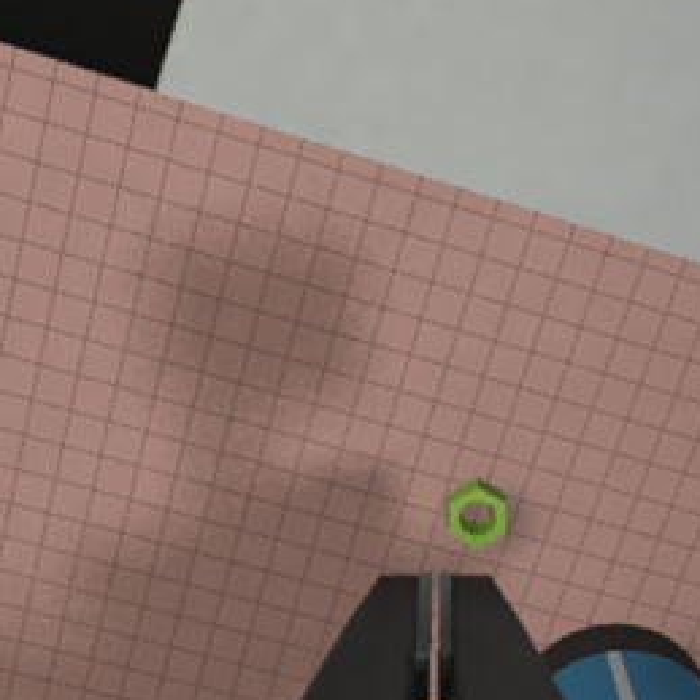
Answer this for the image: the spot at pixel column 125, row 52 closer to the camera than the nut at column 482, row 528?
No
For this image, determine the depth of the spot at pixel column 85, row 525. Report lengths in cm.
About 27.4 centimetres
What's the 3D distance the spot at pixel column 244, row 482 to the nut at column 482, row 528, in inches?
About 2.8 inches
